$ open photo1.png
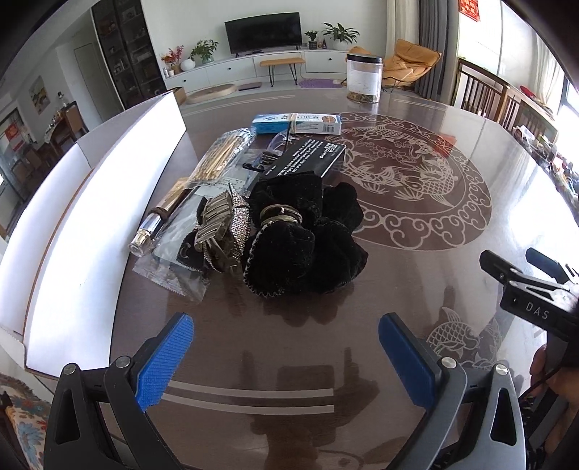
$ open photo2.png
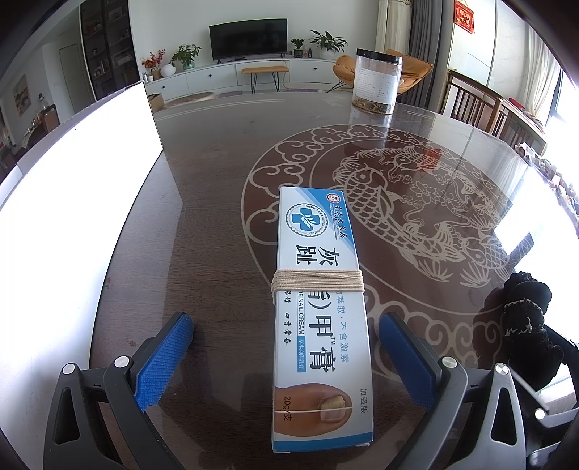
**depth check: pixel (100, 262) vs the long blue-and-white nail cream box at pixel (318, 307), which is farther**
pixel (100, 262)

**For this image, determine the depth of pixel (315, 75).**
195.7 centimeters

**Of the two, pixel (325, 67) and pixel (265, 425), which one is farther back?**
pixel (325, 67)

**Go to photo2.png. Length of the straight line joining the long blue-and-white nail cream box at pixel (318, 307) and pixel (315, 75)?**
277.4 centimeters

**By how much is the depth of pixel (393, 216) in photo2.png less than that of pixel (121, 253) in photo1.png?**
5.2 centimeters

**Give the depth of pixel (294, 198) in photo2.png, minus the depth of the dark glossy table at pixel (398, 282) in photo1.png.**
-5.4 centimeters

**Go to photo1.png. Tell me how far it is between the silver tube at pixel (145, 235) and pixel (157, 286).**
6.1 centimeters

